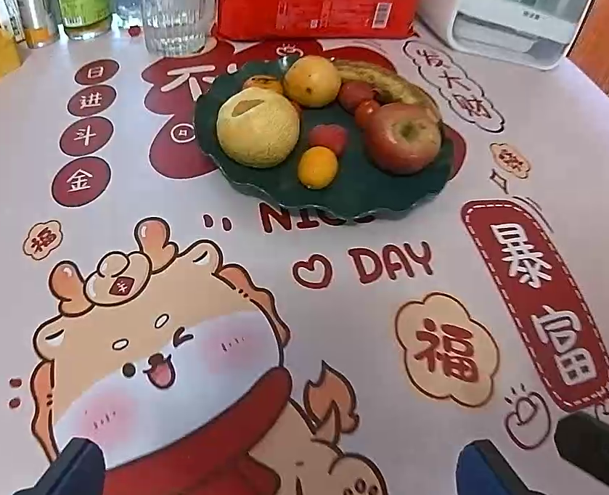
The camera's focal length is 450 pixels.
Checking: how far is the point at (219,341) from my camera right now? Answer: 0.283 meters.
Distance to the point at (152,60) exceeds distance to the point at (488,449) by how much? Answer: 0.399 meters.
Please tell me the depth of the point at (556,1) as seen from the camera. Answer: 0.549 meters.
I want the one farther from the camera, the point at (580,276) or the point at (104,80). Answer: The point at (104,80).
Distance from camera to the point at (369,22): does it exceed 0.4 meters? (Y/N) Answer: Y.
